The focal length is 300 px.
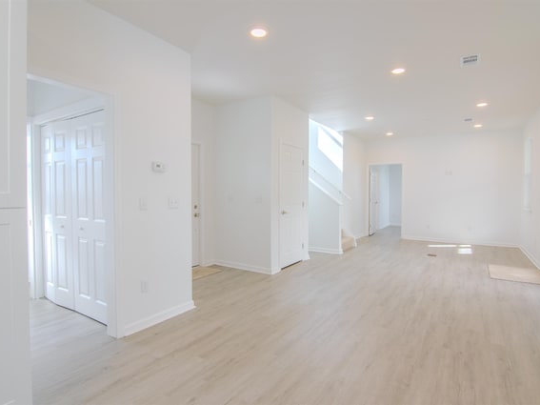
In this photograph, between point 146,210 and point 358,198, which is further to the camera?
point 358,198

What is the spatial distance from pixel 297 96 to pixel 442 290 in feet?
11.5

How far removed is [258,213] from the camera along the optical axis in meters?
4.87

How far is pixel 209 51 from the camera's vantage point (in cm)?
328

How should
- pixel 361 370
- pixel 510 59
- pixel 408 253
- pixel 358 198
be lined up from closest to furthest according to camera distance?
pixel 361 370 → pixel 510 59 → pixel 408 253 → pixel 358 198

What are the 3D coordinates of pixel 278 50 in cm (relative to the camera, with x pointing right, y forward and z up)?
(10, 323, 164)

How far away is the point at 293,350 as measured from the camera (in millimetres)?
2484

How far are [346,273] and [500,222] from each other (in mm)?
5010

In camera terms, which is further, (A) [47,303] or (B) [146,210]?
(A) [47,303]

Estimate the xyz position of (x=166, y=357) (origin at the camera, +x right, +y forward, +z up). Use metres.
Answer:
(-0.82, 2.39, -1.23)

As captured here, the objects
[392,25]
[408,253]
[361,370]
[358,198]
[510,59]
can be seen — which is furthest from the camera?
[358,198]

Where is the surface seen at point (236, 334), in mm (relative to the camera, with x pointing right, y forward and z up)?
(-305, 2763, -1221)

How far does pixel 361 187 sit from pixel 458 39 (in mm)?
5789

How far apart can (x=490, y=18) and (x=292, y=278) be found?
375cm

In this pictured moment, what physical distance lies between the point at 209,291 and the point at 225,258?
4.41 feet

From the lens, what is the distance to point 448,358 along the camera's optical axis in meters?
2.32

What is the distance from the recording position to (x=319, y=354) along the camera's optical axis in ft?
7.94

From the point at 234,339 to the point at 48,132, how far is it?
10.2ft

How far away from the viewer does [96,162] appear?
2.97 meters

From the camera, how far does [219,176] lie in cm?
536

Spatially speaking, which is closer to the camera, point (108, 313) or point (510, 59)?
point (108, 313)

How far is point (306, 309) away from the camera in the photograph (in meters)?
3.36

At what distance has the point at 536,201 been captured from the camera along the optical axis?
536 centimetres
